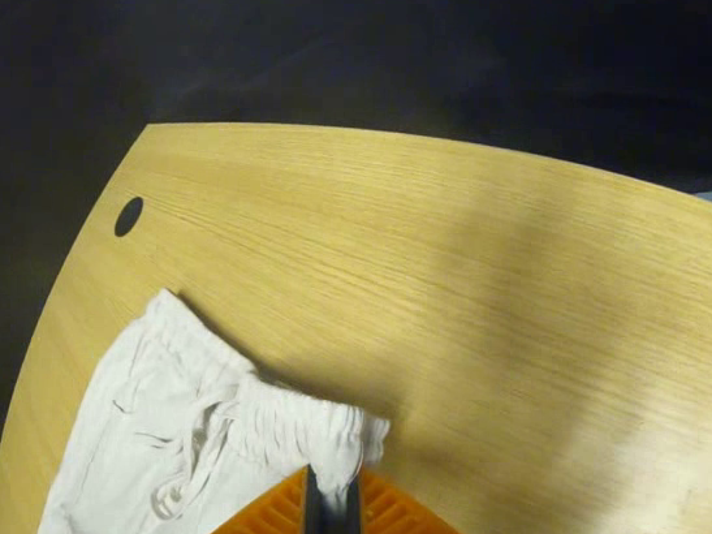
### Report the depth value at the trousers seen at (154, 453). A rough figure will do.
Approx. 23 centimeters.

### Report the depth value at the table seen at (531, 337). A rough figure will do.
Approx. 18 centimeters.

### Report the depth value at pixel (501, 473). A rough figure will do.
Approx. 15 centimeters.

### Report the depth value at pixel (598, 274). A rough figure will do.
Approx. 18 centimeters.

